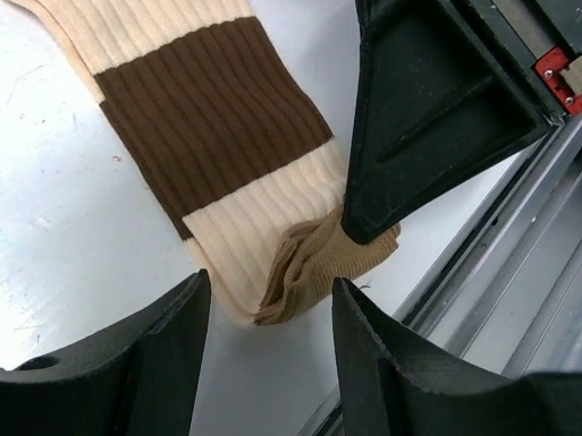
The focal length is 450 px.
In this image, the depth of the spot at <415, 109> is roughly 15.3 cm.
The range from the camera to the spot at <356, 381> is 9.4 cm.
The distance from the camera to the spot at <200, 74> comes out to 19.1 cm.
